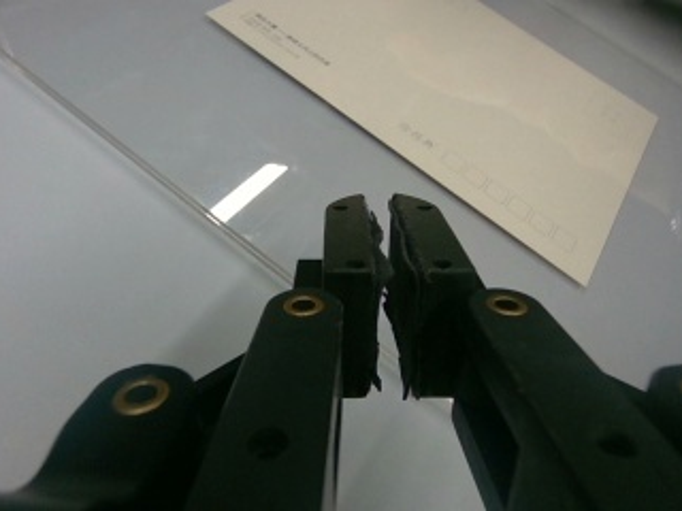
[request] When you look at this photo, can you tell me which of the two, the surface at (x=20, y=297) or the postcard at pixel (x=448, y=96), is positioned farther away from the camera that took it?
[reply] postcard at pixel (x=448, y=96)
